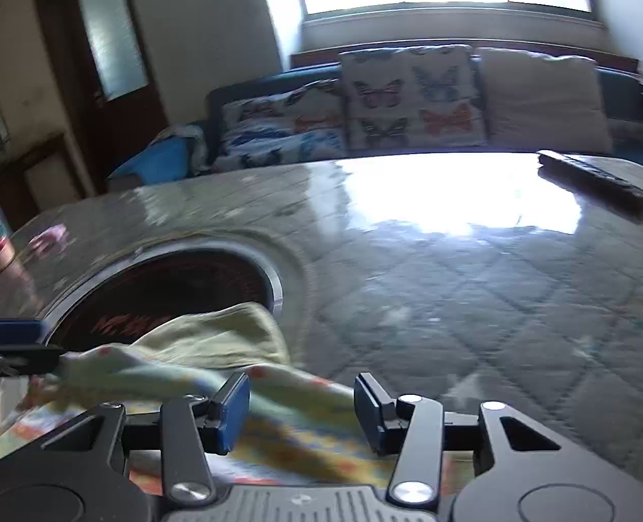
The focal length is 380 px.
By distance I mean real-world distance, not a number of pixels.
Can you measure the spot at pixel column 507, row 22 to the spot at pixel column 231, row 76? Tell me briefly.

1.721 m

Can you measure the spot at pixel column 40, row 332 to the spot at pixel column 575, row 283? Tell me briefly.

0.369 m

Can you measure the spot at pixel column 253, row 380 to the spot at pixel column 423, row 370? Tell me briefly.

0.093 m

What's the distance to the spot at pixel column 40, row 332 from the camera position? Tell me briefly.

Roughly 0.189 m.

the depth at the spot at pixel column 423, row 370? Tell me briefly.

Somewhere near 0.201 m.

